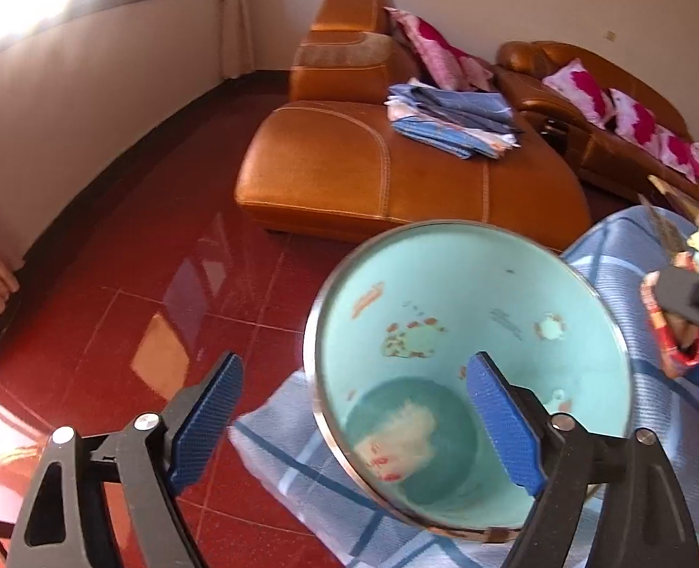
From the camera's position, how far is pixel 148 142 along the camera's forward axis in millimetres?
1410

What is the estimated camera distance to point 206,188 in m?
1.250

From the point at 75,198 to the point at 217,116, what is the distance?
3.570 ft

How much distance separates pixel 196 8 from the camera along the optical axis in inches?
52.13

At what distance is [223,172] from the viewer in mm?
1329

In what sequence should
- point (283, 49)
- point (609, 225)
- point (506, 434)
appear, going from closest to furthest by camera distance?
1. point (506, 434)
2. point (609, 225)
3. point (283, 49)

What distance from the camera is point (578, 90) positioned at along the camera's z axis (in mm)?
1408

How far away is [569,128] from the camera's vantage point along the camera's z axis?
1.347 metres

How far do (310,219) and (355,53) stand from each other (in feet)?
2.071

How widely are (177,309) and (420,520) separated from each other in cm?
90.6

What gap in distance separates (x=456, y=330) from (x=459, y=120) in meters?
0.713

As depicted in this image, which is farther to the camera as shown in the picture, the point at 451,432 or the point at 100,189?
the point at 100,189

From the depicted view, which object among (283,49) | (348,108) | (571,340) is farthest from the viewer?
(283,49)

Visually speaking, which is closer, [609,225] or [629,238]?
[629,238]

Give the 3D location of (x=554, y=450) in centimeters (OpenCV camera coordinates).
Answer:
(5.3, 4.4, 6.5)

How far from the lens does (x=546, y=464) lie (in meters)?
0.062

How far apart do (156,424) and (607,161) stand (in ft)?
7.094

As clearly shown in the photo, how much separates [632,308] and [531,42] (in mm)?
2578

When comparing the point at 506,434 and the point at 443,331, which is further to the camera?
the point at 443,331

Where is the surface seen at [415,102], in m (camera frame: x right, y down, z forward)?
(0.182, -0.500, 0.796)

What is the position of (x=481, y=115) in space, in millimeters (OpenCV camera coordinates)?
(396, -502, 837)

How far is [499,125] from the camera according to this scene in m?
0.821

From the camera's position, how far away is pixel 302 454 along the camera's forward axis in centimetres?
32.4
